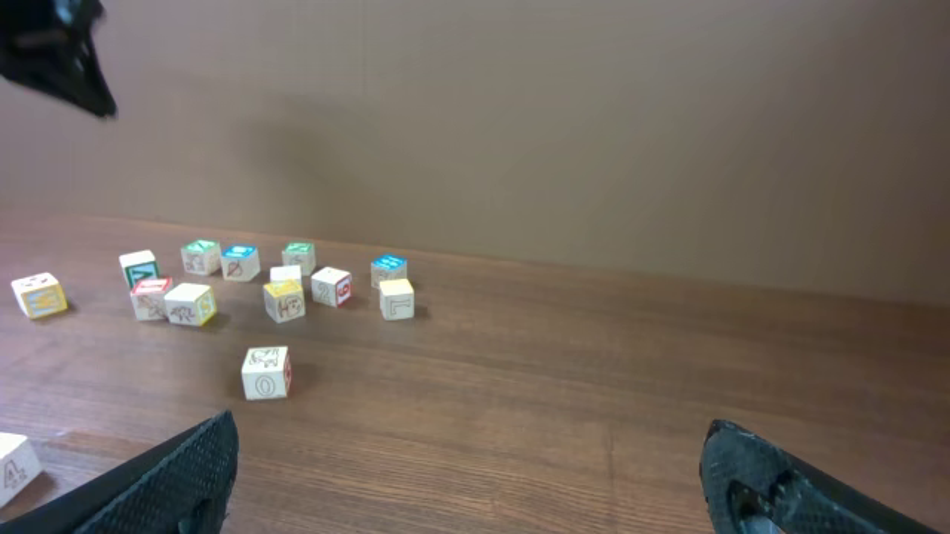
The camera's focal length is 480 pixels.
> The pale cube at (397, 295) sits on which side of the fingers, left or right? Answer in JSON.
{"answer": "left"}
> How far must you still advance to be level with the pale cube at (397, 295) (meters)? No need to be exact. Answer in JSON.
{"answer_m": 0.35}
